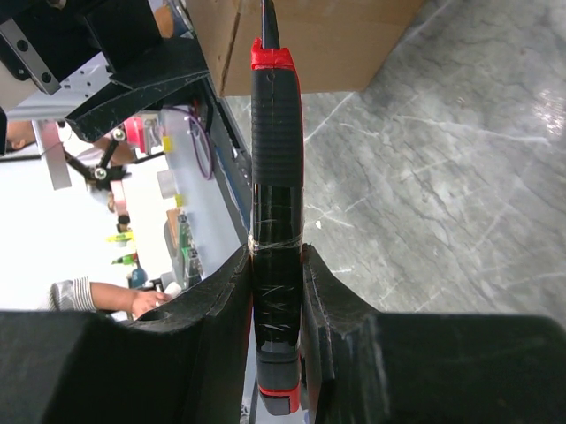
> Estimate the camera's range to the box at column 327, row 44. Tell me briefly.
The box at column 327, row 44 sits about 190 millimeters away.
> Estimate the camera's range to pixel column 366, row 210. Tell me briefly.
Pixel column 366, row 210 sits about 265 millimeters away.
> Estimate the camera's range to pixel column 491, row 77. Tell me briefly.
Pixel column 491, row 77 sits about 163 millimeters away.
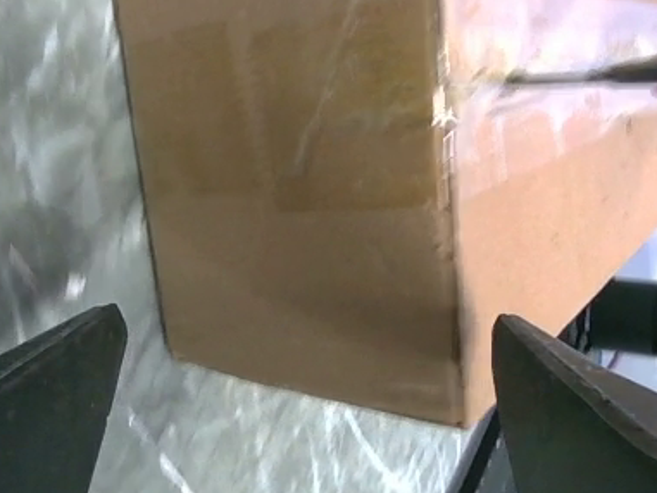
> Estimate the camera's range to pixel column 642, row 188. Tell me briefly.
Pixel column 642, row 188 sits about 297 millimeters away.
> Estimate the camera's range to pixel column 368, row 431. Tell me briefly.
Pixel column 368, row 431 sits about 318 millimeters away.
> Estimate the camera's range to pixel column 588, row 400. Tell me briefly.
Pixel column 588, row 400 sits about 94 millimeters away.
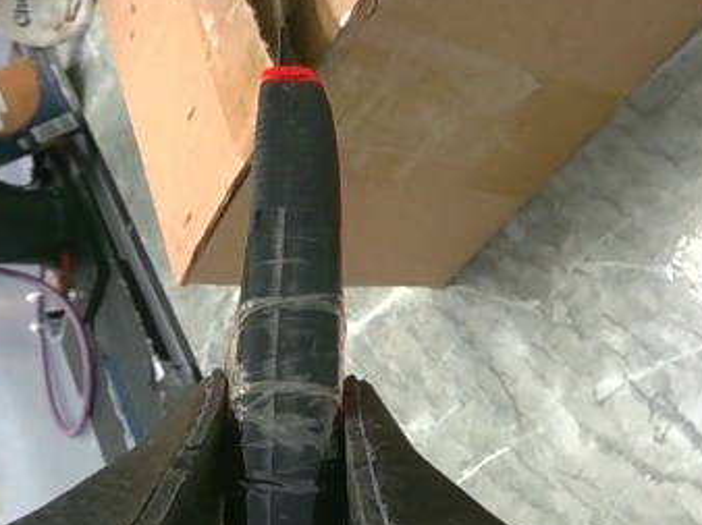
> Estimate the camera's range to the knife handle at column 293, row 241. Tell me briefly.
The knife handle at column 293, row 241 sits about 130 millimeters away.
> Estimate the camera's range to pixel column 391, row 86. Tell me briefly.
Pixel column 391, row 86 sits about 201 millimeters away.
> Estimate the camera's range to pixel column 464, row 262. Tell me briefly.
Pixel column 464, row 262 sits about 291 millimeters away.
